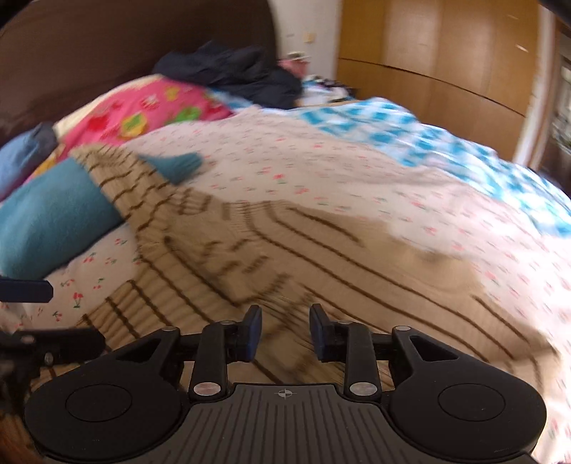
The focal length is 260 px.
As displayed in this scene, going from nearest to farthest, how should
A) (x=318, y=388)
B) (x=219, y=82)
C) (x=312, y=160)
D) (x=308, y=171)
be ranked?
1. (x=318, y=388)
2. (x=308, y=171)
3. (x=312, y=160)
4. (x=219, y=82)

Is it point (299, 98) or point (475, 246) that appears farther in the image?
point (299, 98)

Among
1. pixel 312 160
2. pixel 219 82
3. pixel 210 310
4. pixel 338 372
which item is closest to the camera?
pixel 338 372

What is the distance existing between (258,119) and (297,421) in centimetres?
68.4

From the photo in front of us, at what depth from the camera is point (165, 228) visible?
0.25 meters

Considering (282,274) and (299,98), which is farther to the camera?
(299,98)

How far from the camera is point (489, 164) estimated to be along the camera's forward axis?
2.170ft

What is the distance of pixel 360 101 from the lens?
3.249 ft

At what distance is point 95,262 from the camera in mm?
233

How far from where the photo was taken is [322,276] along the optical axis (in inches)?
9.30

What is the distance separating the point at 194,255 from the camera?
0.24 meters

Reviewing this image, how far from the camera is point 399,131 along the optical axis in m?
0.70

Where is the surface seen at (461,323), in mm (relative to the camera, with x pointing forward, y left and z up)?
(195, -159, -70)

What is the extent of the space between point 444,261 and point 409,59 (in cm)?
210.9

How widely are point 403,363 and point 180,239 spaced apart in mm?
230

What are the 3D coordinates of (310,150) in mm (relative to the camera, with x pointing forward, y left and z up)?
(501, -49, 189)

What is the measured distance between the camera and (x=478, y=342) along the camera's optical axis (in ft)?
0.59

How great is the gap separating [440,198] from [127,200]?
1.367 ft

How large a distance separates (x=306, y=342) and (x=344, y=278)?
0.253 feet

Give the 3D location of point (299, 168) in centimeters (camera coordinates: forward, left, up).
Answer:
(39.6, -2.0, 11.9)

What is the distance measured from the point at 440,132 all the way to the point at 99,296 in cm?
108.4

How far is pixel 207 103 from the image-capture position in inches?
25.06

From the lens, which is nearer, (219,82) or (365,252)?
(365,252)
